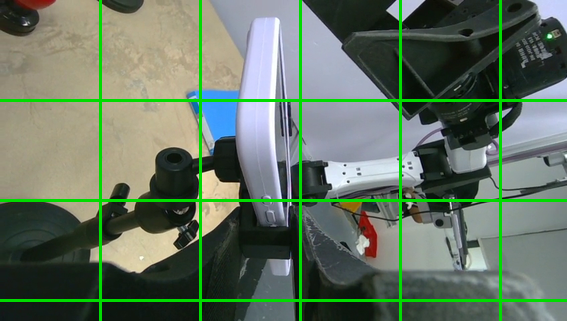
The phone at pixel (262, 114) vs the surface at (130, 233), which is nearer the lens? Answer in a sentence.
I'd say the phone at pixel (262, 114).

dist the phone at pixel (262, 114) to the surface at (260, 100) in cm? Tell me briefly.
Looks like 0.5 centimetres.

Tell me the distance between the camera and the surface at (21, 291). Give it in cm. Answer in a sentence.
It's roughly 3.2 centimetres from the lens.

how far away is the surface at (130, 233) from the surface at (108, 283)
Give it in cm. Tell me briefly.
38.7 centimetres or so.

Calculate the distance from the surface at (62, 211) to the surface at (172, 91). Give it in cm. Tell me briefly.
Somewhere around 26.6 centimetres.

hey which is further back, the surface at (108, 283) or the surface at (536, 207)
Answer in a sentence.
The surface at (536, 207) is further away.

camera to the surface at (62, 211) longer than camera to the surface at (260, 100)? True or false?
True

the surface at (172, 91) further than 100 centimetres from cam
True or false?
False

